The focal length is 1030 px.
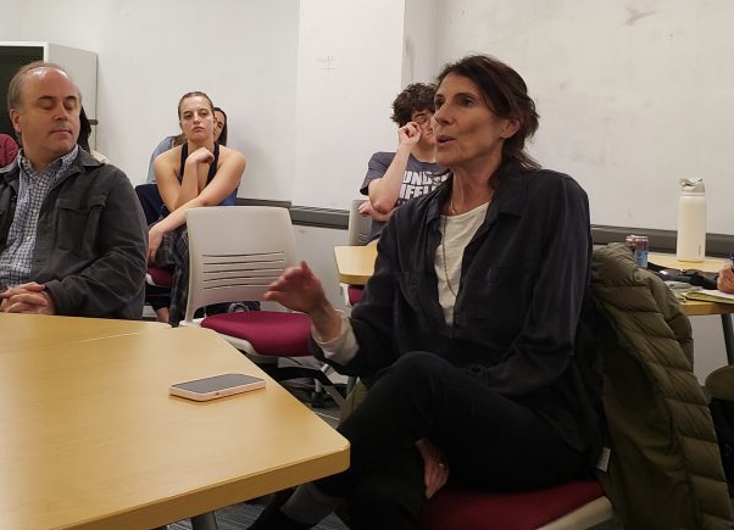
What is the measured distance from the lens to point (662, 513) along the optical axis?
5.96 feet

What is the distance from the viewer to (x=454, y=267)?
87.4 inches

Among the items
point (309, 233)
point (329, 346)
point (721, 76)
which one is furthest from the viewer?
point (309, 233)

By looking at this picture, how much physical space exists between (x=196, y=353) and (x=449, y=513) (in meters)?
0.55

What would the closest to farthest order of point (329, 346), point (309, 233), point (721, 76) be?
point (329, 346), point (721, 76), point (309, 233)

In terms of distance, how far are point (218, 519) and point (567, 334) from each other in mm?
1689

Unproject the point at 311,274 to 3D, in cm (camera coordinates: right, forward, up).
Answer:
(-11, 195, -2)

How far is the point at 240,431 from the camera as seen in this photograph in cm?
141

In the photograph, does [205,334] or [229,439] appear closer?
[229,439]

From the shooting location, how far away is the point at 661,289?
1940 millimetres

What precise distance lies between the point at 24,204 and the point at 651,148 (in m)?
3.23

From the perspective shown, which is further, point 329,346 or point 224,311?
point 224,311

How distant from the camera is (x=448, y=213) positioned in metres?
2.31

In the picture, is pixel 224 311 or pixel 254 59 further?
pixel 254 59

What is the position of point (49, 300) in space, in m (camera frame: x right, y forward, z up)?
(-0.81, 2.59, -0.09)

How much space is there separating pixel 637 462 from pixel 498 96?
2.78 ft

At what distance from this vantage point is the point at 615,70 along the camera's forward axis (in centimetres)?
510

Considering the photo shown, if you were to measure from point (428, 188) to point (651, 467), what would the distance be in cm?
256

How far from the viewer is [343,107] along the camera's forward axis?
18.9ft

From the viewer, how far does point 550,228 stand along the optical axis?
2.04m

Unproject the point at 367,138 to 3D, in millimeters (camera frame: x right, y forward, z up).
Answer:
(3, 5690, 699)

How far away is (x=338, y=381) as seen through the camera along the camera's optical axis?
4.75 metres

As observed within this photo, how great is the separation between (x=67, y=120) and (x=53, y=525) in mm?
1922
